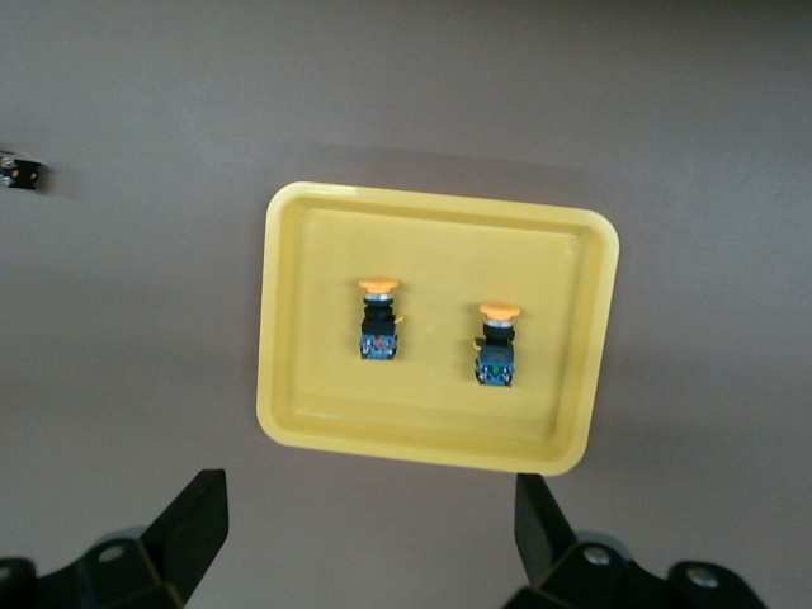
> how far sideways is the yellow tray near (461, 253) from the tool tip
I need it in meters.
Right by 0.066 m
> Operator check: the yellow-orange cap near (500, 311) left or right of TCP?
Right
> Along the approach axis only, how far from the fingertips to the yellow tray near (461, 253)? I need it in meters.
Around 0.335 m
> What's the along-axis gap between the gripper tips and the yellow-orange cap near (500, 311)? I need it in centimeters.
Around 30.3 cm
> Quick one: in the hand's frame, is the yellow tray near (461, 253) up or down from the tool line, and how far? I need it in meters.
Up by 0.074 m
